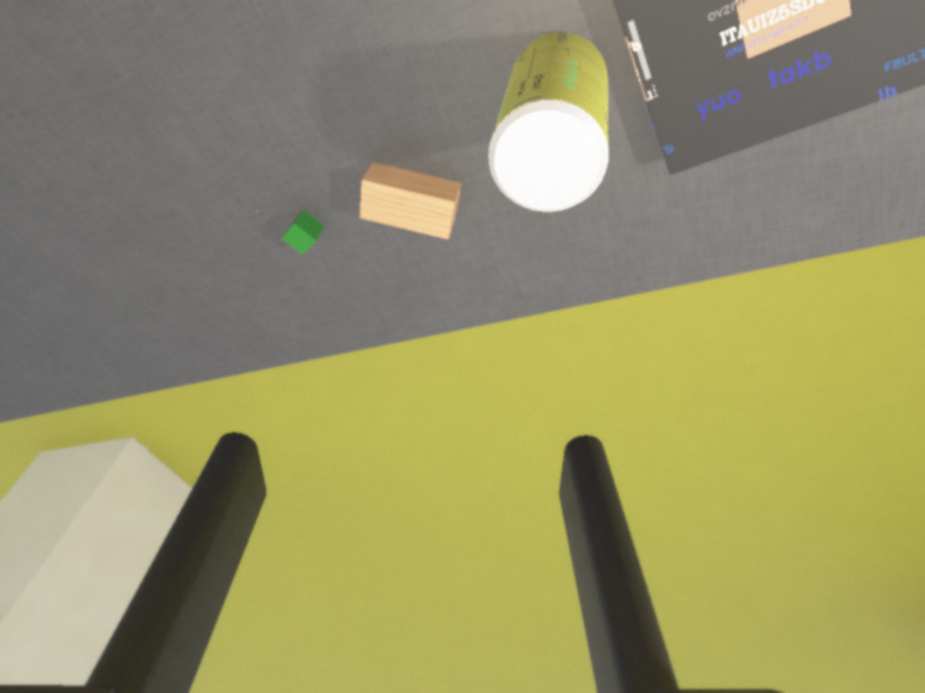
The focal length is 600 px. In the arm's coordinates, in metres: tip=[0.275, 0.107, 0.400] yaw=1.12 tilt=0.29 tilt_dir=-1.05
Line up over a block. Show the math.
Block: pixel (409, 199)
Spot straight below the gripper: (540, 3)
Offset right in the picture ≈ -0.086 m
Offset up in the picture ≈ -0.135 m
Picture right, in the arm's axes = (cos(yaw), sin(yaw)) = (cos(1.12), sin(1.12)) = (0.436, 0.900)
Picture up, in the arm's axes = (-sin(yaw), cos(yaw)) = (-0.900, 0.436)
Move = offset right * picture right + offset up * picture up = -0.086 * (0.436, 0.900) + (-0.135) * (-0.900, 0.436) = (0.084, -0.136) m
Goal = tip + move = (0.275, 0.107) + (0.084, -0.136) = (0.359, -0.029) m
Length of the move = sqrt(0.084^2 + (-0.136)^2) = 0.160 m
Lined up to begin with (within 0.02 m)? 0.160 >= 0.02, so no
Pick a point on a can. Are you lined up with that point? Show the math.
Can: pixel (552, 124)
Spot straight below the gripper: (540, 3)
Offset right in the picture ≈ 0.019 m
Offset up in the picture ≈ -0.025 m
Picture right, in the arm's axes = (cos(yaw), sin(yaw)) = (cos(1.12), sin(1.12)) = (0.436, 0.900)
Picture up, in the arm's axes = (-sin(yaw), cos(yaw)) = (-0.900, 0.436)
Move = offset right * picture right + offset up * picture up = 0.019 * (0.436, 0.900) + (-0.025) * (-0.900, 0.436) = (0.031, 0.006) m
Goal = tip + move = (0.275, 0.107) + (0.031, 0.006) = (0.306, 0.113) m
Length of the move = sqrt(0.031^2 + 0.006^2) = 0.032 m
Lined up (within 0.02 m)? 0.032 >= 0.02, so no
